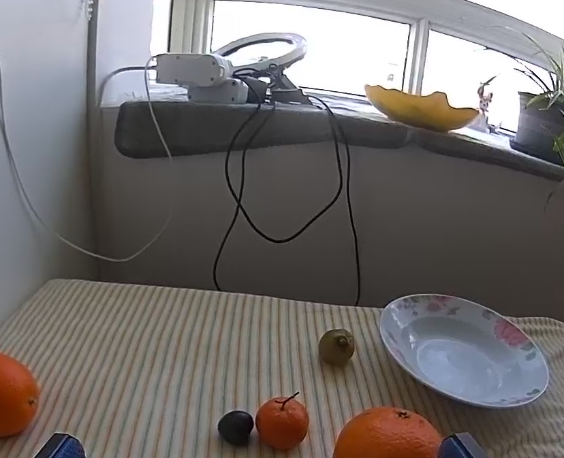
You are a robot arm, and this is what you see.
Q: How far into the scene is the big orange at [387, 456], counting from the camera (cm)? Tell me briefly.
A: The distance from the camera to the big orange at [387, 456] is 20.5 centimetres.
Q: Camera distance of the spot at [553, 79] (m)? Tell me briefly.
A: The camera is separated from the spot at [553, 79] by 0.643 metres.
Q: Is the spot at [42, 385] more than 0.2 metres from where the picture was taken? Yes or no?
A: yes
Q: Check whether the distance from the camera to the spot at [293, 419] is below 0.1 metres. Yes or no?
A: no
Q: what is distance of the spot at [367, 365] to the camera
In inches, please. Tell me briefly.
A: The camera is separated from the spot at [367, 365] by 14.3 inches.
